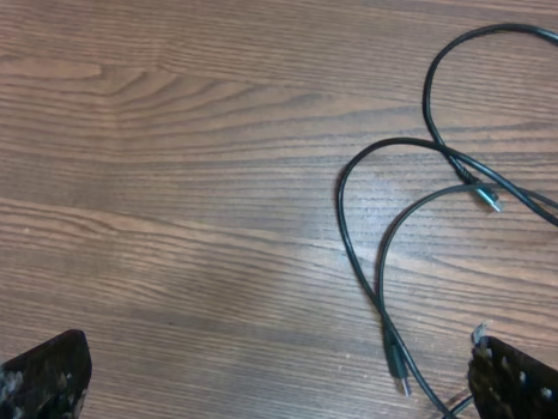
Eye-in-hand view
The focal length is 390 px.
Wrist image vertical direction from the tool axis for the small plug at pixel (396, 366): down
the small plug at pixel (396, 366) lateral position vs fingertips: 8 cm to the right
